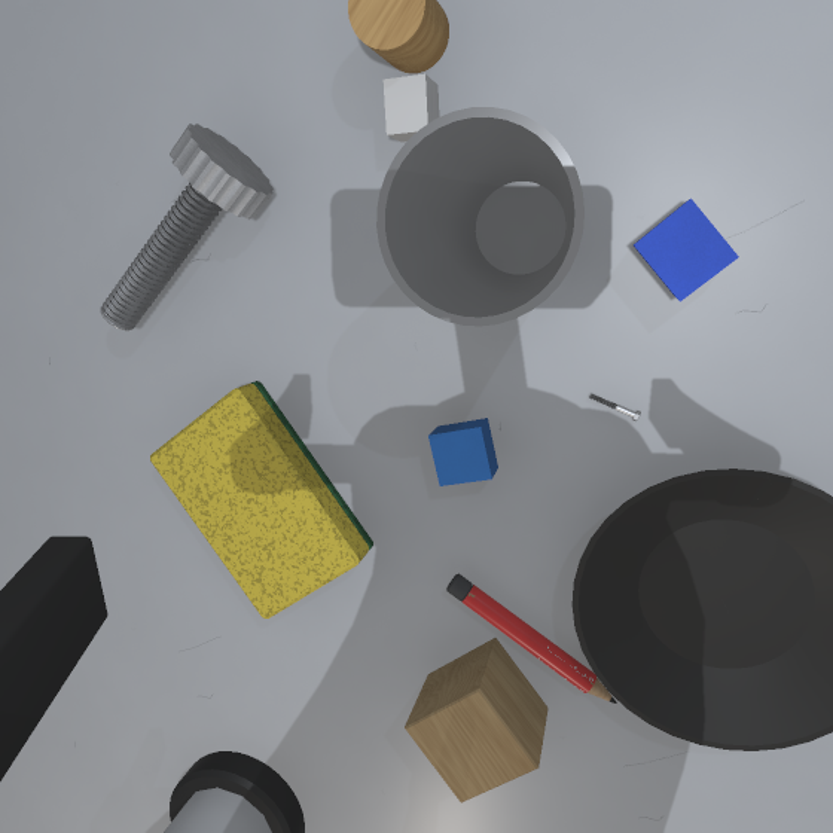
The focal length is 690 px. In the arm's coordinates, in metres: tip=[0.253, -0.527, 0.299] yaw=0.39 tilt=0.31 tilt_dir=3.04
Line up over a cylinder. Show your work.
Cylinder: pixel (402, 31)
Spot straight below the gripper: (583, 341)
Offset right in the picture ≈ -0.075 m
Offset up in the picture ≈ 0.130 m
Picture right, in the arm's axes = (cos(yaw), sin(yaw)) = (cos(0.39), sin(0.39)) = (0.925, 0.380)
Picture up, in the arm's axes = (-sin(yaw), cos(yaw)) = (-0.380, 0.925)
Move = offset right × picture right + offset up × picture up = -0.075 × (0.925, 0.380) + 0.130 × (-0.380, 0.925) = (-0.119, 0.092) m
Goal = tip + move = (0.253, -0.527) + (-0.119, 0.092) = (0.134, -0.435) m
Distance to move = √((-0.119)² + 0.092²) = 0.150 m
Already lined up (within 0.02 m)? 0.150 ≥ 0.02, so no
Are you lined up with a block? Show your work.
Block: pixel (686, 250)
Spot straight below the gripper: (583, 341)
Offset right in the picture ≈ 0.041 m
Offset up in the picture ≈ 0.043 m
Picture right, in the arm's axes = (cos(yaw), sin(yaw)) = (cos(0.39), sin(0.39)) = (0.925, 0.380)
Picture up, in the arm's axes = (-sin(yaw), cos(yaw)) = (-0.380, 0.925)
Move = offset right × picture right + offset up × picture up = 0.041 × (0.925, 0.380) + 0.043 × (-0.380, 0.925) = (0.022, 0.055) m
Goal = tip + move = (0.253, -0.527) + (0.022, 0.055) = (0.275, -0.472) m
Distance to move = √(0.022² + 0.055²) = 0.059 m
Lined up (within 0.02 m)? 0.059 ≥ 0.02, so no
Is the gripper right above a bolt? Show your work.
Bolt: pixel (618, 406)
Spot straight below the gripper: (583, 341)
Offset right in the picture ≈ 0.018 m
Offset up in the picture ≈ -0.030 m
Picture right, in the arm's axes = (cos(yaw), sin(yaw)) = (cos(0.39), sin(0.39)) = (0.925, 0.380)
Picture up, in the arm's axes = (-sin(yaw), cos(yaw)) = (-0.380, 0.925)
Move = offset right × picture right + offset up × picture up = 0.018 × (0.925, 0.380) + (-0.030) × (-0.380, 0.925) = (0.028, -0.021) m
Goal = tip + move = (0.253, -0.527) + (0.028, -0.021) = (0.281, -0.548) m
Distance to move = √(0.028² + (-0.021)²) = 0.035 m
Lined up (within 0.02 m)? 0.035 ≥ 0.02, so no
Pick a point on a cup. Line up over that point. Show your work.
Cup: pixel (481, 216)
Spot straight below the gripper: (583, 341)
Offset right in the picture ≈ -0.049 m
Offset up in the picture ≈ 0.059 m
Picture right, in the arm's axes = (cos(yaw), sin(yaw)) = (cos(0.39), sin(0.39)) = (0.925, 0.380)
Picture up, in the arm's axes = (-sin(yaw), cos(yaw)) = (-0.380, 0.925)
Move = offset right × picture right + offset up × picture up = -0.049 × (0.925, 0.380) + 0.059 × (-0.380, 0.925) = (-0.068, 0.036) m
Goal = tip + move = (0.253, -0.527) + (-0.068, 0.036) = (0.185, -0.491) m
Distance to move = √((-0.068)² + 0.036²) = 0.077 m
Already lined up (within 0.02 m)? 0.077 ≥ 0.02, so no
